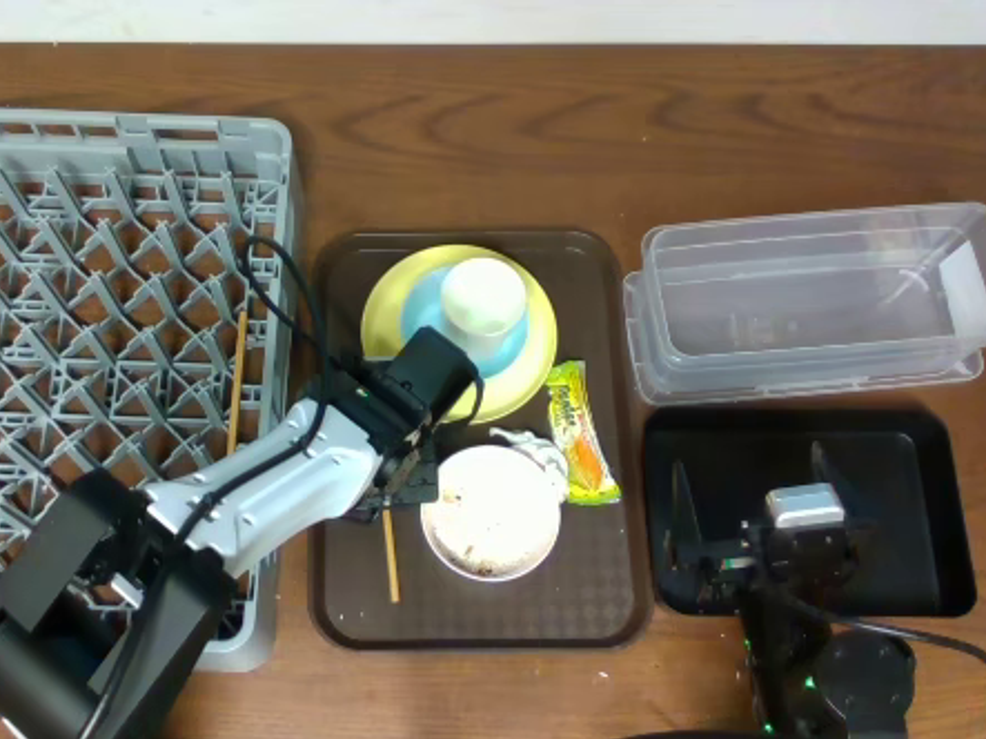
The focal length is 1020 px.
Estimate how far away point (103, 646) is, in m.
0.478
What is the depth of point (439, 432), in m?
0.815
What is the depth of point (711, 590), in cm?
72.5
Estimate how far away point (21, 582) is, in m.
0.466
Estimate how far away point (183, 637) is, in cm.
44.6
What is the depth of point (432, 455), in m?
0.813
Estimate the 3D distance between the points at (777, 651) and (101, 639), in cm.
44.4
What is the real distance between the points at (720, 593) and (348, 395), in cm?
31.4
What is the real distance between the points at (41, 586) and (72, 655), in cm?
3.5
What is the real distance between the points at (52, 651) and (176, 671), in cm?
5.8
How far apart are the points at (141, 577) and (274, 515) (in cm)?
7.6
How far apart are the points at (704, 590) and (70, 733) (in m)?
0.462
